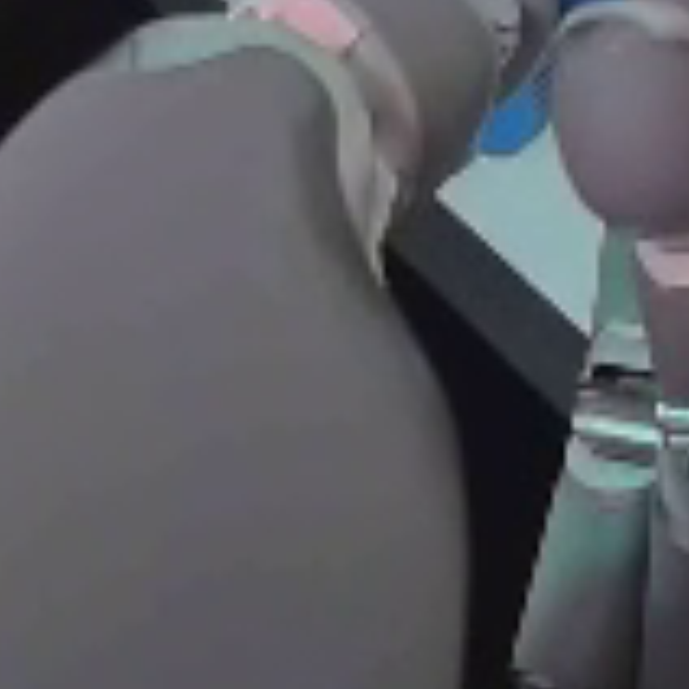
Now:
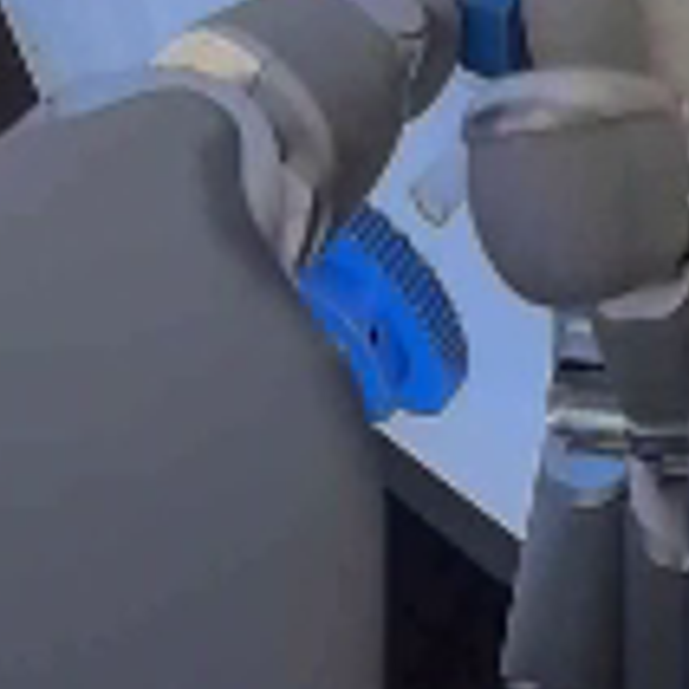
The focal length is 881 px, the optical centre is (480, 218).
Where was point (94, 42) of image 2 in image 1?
out of view
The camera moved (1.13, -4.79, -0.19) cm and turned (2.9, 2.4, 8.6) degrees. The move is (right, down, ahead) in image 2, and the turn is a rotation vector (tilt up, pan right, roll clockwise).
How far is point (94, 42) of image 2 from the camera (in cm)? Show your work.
Match in image 1: out of view, so can't triangulate
Estimated depth ≈ 26.9 cm
